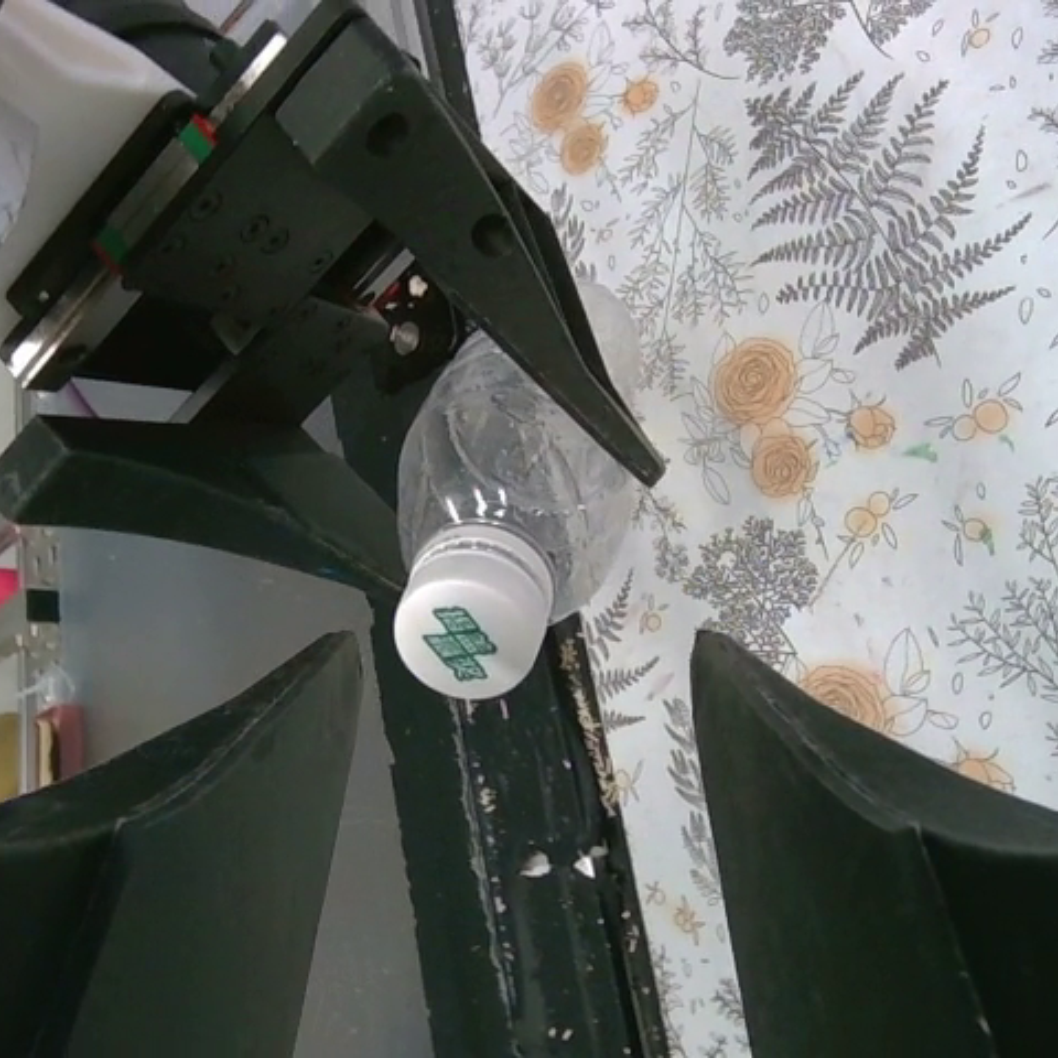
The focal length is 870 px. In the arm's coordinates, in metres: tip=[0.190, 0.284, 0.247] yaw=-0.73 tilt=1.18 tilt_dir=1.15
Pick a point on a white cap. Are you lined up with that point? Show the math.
White cap: at (477, 605)
Where the gripper would land if it went straight down: (889, 691)
Offset right in the picture: about -0.019 m
Offset up in the picture: about 0.010 m
Picture right, in the arm's axes = (cos(yaw), sin(yaw)) = (cos(-0.73), sin(-0.73)) = (0.745, -0.667)
Picture up, in the arm's axes = (-sin(yaw), cos(yaw)) = (0.667, 0.745)
Move = offset right * picture right + offset up * picture up = -0.019 * (0.745, -0.667) + 0.010 * (0.667, 0.745) = (-0.007, 0.020) m
Target = tip + move = (0.190, 0.284) + (-0.007, 0.020) = (0.183, 0.304) m
Length of the move = sqrt((-0.007)^2 + 0.020^2) = 0.021 m
Lined up (within 0.02 m)? 0.021 >= 0.02, so no
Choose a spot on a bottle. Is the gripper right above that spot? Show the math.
Bottle: at (516, 508)
Where the gripper would land if it went straight down: (889, 691)
Offset right in the picture: about -0.024 m
Offset up in the picture: about 0.035 m
Picture right, in the arm's axes = (cos(yaw), sin(yaw)) = (cos(-0.73), sin(-0.73)) = (0.745, -0.667)
Picture up, in the arm's axes = (-sin(yaw), cos(yaw)) = (0.667, 0.745)
Move = offset right * picture right + offset up * picture up = -0.024 * (0.745, -0.667) + 0.035 * (0.667, 0.745) = (0.005, 0.042) m
Target = tip + move = (0.190, 0.284) + (0.005, 0.042) = (0.195, 0.326) m
Length of the move = sqrt(0.005^2 + 0.042^2) = 0.042 m
Lined up (within 0.02 m)? 0.042 >= 0.02, so no
